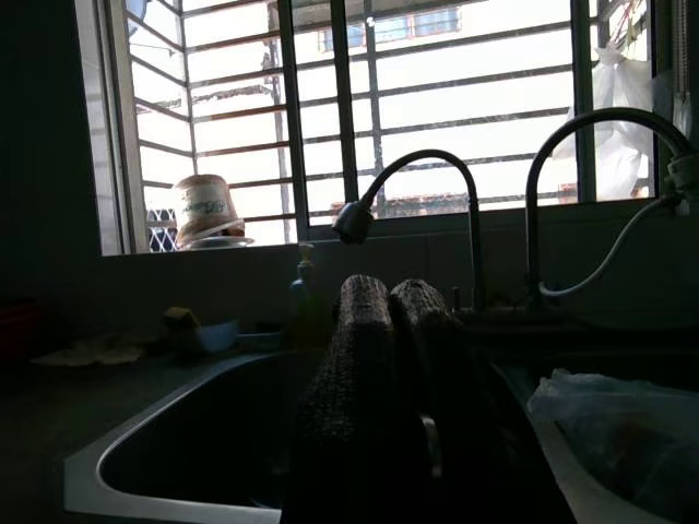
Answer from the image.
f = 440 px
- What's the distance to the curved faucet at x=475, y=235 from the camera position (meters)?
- About 0.671 m from the camera.
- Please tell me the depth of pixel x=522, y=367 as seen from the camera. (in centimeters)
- Maybe 62.9 cm.
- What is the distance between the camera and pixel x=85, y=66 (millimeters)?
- 937 mm.
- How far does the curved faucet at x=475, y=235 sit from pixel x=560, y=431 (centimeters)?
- Approximately 31.2 cm.
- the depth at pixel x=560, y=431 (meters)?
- 0.438 m, roughly.
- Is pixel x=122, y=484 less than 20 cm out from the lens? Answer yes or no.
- no
